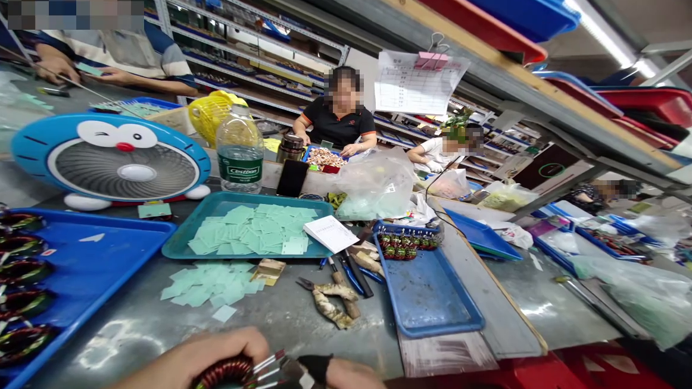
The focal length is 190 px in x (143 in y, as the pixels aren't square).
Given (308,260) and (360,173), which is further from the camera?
(360,173)

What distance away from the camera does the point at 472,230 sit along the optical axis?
80.7 centimetres

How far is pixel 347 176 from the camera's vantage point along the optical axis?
1.864 ft

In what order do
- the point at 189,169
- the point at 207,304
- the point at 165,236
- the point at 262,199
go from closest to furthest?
the point at 207,304, the point at 165,236, the point at 189,169, the point at 262,199

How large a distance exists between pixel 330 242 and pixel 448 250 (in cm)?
41.6

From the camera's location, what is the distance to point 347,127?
4.004 ft

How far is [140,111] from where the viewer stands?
754 millimetres

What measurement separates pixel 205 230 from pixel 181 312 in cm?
20.4

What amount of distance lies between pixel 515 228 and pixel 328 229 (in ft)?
3.17

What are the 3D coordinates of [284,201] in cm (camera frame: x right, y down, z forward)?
(-18.7, 3.1, 60.1)

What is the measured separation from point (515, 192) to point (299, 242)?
107.6 centimetres

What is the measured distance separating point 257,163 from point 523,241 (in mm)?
1229

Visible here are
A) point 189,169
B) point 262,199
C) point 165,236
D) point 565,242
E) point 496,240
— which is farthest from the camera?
point 565,242

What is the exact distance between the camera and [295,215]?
56.3cm

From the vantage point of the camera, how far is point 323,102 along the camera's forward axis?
121.4cm

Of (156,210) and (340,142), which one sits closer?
(156,210)

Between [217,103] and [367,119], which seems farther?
[367,119]

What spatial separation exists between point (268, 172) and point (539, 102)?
0.70 meters

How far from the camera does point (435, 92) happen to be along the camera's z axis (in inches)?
11.74

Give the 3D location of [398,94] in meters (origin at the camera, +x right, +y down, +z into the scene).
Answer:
(0.084, -0.208, 0.297)

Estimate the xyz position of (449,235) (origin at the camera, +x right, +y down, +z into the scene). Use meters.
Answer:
(0.355, 0.188, 0.613)

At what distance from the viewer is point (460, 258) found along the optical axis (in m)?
0.55

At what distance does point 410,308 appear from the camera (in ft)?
1.41
